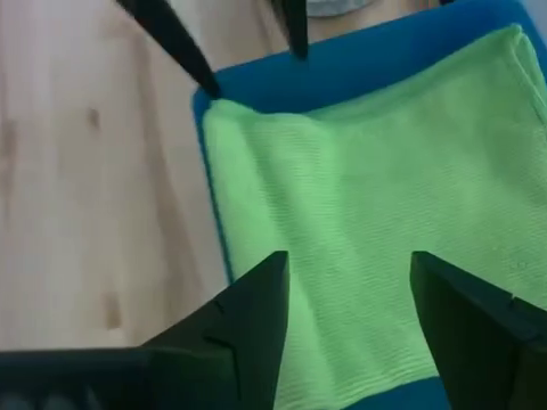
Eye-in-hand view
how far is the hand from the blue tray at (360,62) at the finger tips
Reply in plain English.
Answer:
The blue tray at (360,62) is 14.5 cm away.
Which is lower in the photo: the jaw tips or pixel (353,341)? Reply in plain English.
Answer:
Pixel (353,341) is lower in the photo.
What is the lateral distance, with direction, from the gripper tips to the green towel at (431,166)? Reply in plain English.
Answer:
That's 4.6 cm right.
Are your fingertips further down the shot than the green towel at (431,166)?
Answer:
Yes.
